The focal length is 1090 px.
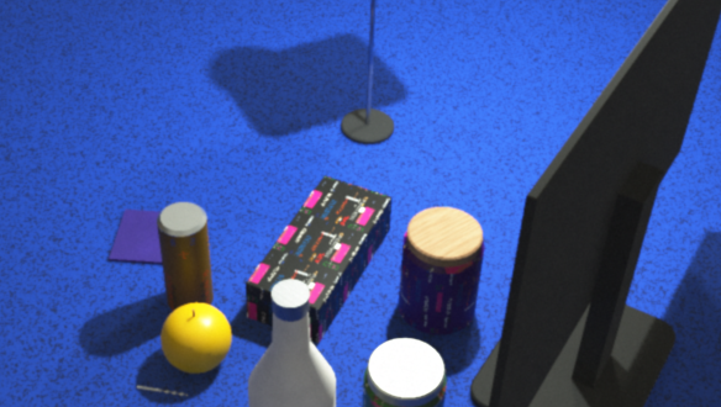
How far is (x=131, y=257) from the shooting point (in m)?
1.303

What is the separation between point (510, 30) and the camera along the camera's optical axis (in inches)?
66.84

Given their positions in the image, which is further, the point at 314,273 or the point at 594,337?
the point at 314,273

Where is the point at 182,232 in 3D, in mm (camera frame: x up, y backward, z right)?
(-31, -1154, -188)

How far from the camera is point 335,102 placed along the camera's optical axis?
60.87 inches

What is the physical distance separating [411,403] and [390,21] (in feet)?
2.751

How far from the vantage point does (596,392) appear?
3.834 ft

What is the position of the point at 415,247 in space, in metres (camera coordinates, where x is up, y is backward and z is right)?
(-0.047, -1.162, 0.058)

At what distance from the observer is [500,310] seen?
1.265 metres

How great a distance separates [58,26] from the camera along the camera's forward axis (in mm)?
1666

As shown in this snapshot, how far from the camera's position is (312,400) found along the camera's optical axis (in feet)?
3.009

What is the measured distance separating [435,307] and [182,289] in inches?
11.02

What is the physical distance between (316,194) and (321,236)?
0.073 meters

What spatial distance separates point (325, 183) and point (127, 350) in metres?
0.311

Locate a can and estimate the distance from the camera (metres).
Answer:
(185,254), 1.173 metres

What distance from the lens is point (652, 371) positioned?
119.2 cm

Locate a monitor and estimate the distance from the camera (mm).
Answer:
(603,239), 1031 mm
